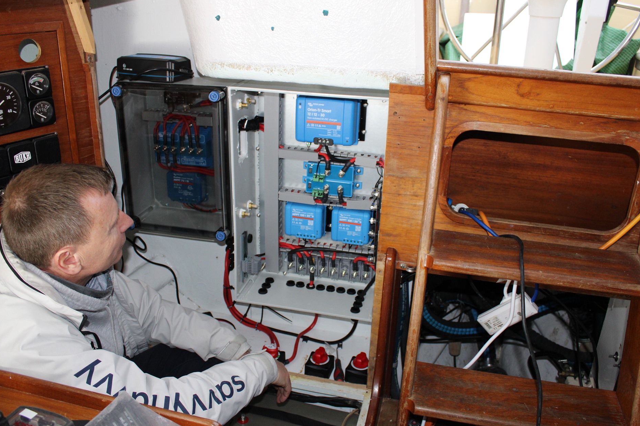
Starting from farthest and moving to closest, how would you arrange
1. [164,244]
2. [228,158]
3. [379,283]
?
[164,244] > [228,158] > [379,283]

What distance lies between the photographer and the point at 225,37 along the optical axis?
1.45 m

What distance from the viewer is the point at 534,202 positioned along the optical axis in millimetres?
1622

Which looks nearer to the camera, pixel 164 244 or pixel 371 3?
pixel 371 3

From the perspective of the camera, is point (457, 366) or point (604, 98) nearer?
point (604, 98)

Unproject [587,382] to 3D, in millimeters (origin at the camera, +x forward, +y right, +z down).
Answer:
(1809, 1006, 636)

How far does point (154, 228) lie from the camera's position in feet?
7.37

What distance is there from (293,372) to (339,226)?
26.4 inches

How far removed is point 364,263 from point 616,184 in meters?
1.12

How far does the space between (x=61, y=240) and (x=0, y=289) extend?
179 mm

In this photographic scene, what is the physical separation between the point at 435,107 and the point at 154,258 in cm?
181

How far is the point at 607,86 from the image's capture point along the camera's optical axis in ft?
3.87

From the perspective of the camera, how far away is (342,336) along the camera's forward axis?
245 cm

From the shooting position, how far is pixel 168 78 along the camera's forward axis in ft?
6.45

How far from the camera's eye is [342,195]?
213 centimetres

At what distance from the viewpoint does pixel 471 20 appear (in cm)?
343

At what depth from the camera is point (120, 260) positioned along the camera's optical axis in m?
2.48

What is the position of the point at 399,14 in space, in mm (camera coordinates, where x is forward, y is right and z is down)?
(1249, 207, -520)

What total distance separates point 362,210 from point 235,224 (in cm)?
57

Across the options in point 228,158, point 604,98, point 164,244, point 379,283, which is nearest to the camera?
point 604,98

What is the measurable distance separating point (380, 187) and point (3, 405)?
155 cm

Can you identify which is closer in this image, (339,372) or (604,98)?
(604,98)

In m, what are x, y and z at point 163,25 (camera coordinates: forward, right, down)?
(2.15, -0.71, -0.85)
